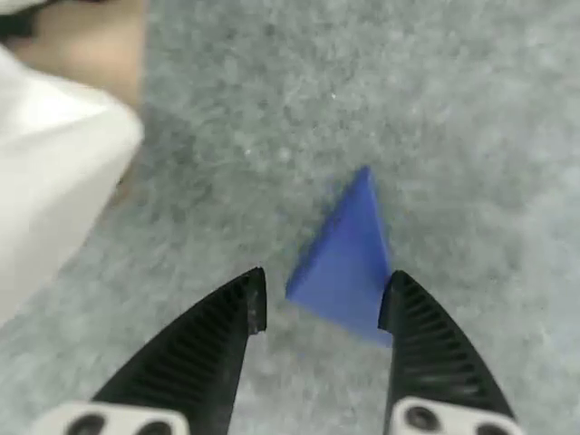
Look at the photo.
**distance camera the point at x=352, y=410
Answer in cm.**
16.9 cm from the camera.

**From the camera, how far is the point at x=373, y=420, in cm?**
It's about 17.2 cm away.

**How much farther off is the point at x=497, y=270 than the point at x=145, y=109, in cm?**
The gap is 2.2 cm.

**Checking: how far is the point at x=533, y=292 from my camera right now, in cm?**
About 13.9 cm from the camera.

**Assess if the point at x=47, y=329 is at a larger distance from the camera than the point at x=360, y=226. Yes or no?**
Yes

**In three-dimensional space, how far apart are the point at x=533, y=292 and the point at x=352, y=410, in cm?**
About 8.5 cm apart.

